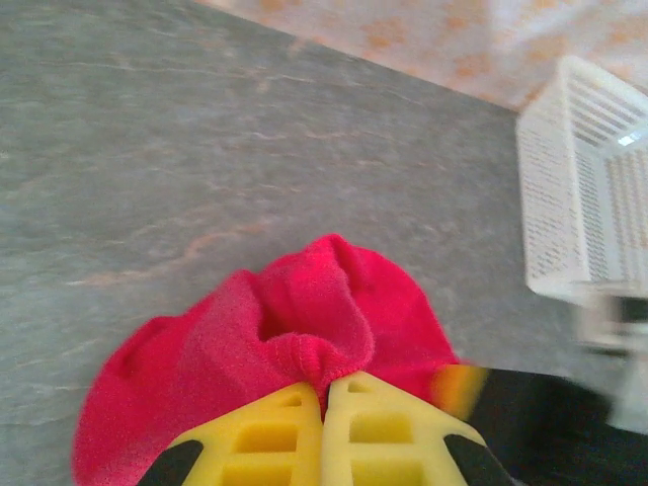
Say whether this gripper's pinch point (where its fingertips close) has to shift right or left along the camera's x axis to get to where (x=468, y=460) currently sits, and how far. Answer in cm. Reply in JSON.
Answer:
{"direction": "right", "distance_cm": 2.0}

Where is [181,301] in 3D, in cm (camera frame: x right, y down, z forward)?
(-11.9, 5.0, 34.5)

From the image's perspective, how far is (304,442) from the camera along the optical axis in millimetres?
64

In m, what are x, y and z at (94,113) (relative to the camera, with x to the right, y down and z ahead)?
(-0.201, -0.117, 0.354)

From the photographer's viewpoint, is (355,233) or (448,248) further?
(448,248)

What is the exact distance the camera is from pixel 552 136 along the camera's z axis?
1.673 feet

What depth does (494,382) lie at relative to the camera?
8.86 inches

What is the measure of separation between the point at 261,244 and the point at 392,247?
0.15 meters

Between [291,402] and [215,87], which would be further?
[215,87]

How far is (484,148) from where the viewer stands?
568mm

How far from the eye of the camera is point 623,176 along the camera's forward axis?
2.087 feet

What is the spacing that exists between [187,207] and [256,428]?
32.4 centimetres

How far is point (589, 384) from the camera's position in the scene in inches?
21.03

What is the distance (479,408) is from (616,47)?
550mm

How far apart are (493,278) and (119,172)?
44.3cm

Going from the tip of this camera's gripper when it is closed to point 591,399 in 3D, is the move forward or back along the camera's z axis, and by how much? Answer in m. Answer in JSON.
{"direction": "forward", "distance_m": 0.112}

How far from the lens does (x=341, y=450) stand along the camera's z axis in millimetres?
60

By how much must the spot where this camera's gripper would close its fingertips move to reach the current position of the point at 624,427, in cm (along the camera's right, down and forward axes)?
(14.9, 5.6, 10.1)

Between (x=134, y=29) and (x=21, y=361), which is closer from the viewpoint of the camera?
(x=21, y=361)

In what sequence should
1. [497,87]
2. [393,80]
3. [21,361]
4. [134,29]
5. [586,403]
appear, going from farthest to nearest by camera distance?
[497,87] → [393,80] → [134,29] → [21,361] → [586,403]

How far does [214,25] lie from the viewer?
430 millimetres

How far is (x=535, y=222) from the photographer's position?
52.7 centimetres

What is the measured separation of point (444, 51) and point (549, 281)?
32.3cm

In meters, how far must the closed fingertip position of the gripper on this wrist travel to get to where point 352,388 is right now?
0.01

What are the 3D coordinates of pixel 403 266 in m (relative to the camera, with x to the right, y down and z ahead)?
(0.096, 0.026, 0.453)

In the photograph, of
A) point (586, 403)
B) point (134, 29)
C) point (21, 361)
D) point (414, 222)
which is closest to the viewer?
point (586, 403)

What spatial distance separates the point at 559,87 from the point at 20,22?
0.59 m
